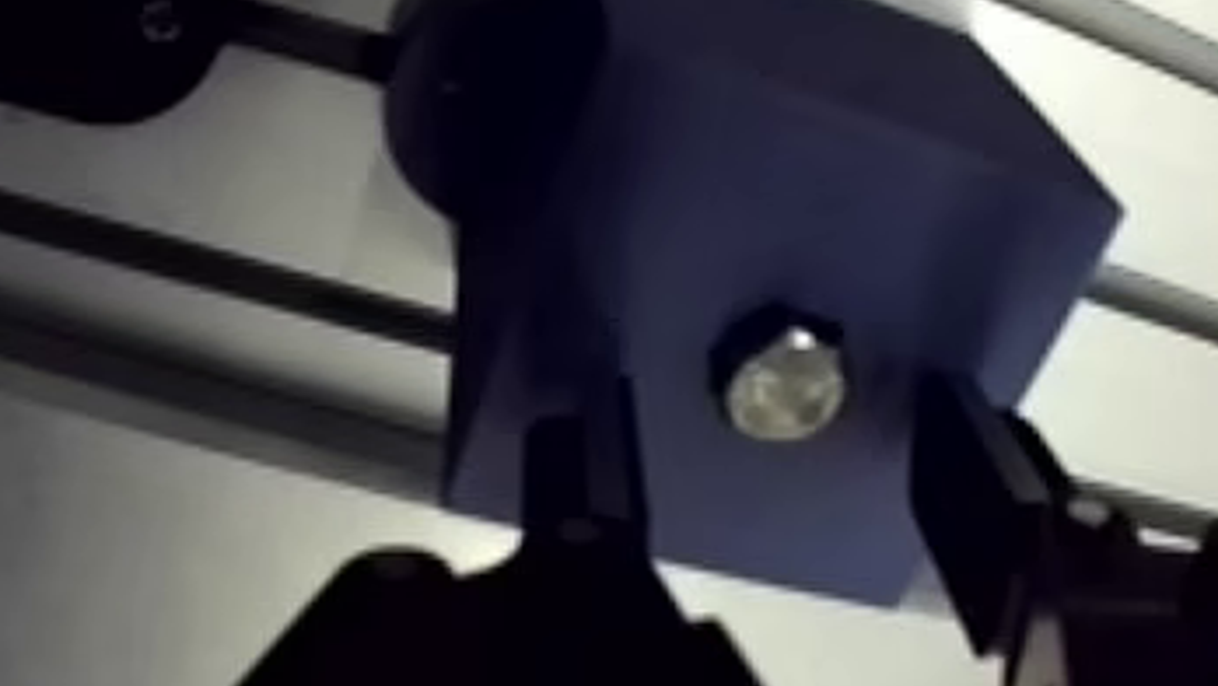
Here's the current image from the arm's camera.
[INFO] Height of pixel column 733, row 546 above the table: 6.8 cm
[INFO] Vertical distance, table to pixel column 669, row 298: 6.8 cm
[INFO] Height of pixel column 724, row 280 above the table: 6.8 cm
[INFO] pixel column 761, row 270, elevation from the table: 6.8 cm
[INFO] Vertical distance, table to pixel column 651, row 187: 6.8 cm
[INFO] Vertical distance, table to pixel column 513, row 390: 6.8 cm
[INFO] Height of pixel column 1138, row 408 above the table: 0.0 cm
